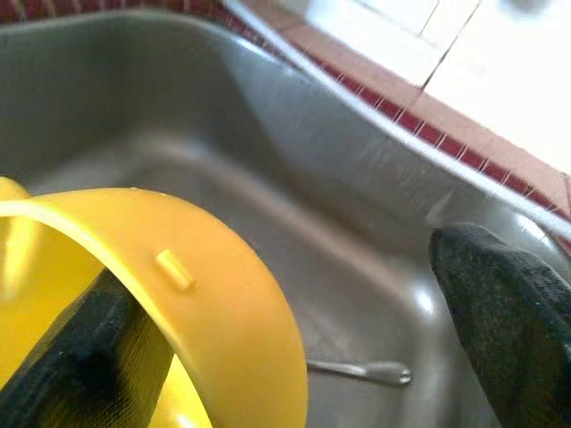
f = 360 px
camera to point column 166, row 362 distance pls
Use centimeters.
7.4cm
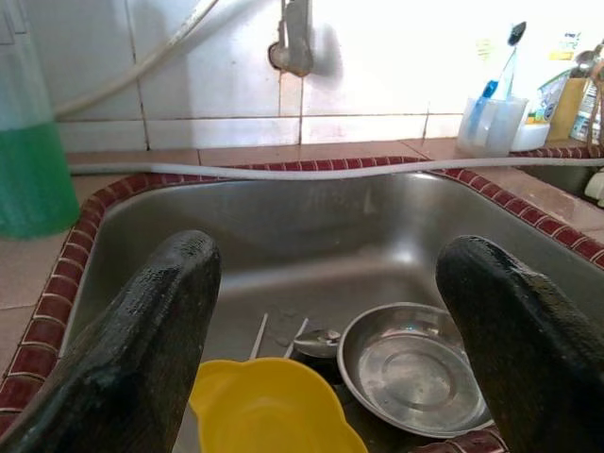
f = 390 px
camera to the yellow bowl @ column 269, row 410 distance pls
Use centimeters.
31.0cm
